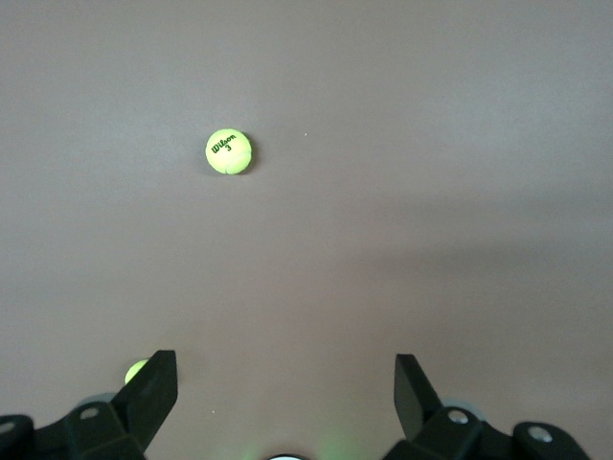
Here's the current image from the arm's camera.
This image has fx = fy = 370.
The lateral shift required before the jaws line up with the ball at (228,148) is 11.0cm left.
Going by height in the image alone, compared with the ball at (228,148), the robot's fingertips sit lower.
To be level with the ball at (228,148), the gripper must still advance 39.9cm.
